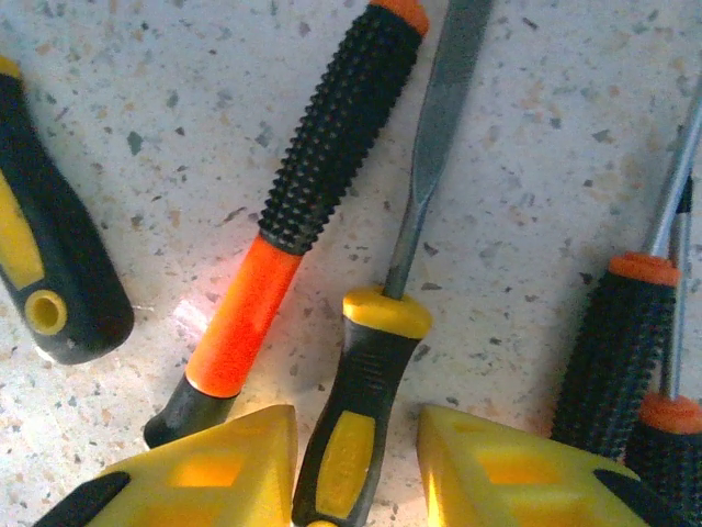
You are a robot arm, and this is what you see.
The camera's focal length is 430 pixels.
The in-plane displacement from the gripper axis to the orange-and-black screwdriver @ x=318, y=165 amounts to 0.7 centimeters left and 5.5 centimeters up.
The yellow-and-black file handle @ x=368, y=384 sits 1.6 centimeters from the gripper's fingertips.
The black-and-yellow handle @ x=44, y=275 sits 6.8 centimeters from the gripper's fingertips.
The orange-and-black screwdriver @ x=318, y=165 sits 5.6 centimeters from the gripper's fingertips.
